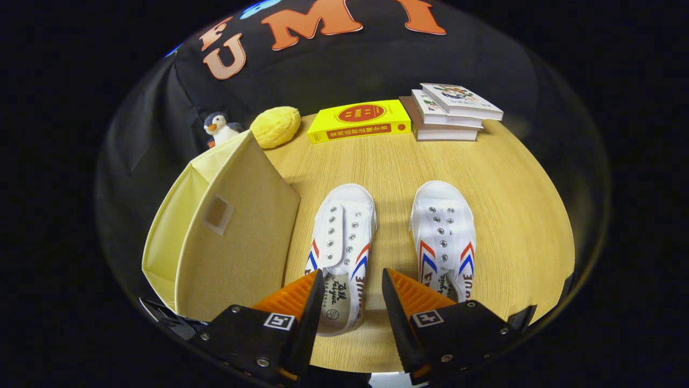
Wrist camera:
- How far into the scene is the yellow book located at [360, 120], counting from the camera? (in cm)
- 39.5 cm
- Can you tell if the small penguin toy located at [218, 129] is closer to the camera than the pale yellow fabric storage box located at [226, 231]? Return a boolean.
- False
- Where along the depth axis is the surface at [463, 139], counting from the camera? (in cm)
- 33.7 cm
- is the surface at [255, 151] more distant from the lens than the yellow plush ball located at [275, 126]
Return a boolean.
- False
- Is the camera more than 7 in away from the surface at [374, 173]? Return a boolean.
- True
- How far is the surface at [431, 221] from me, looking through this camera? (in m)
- 0.187 m
